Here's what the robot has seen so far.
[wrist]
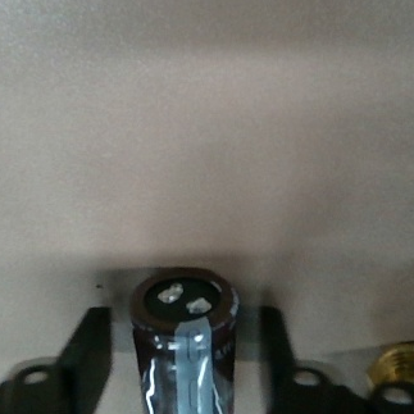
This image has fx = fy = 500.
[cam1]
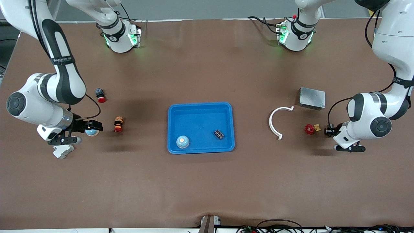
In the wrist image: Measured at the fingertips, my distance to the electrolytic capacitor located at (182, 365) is 37 mm.
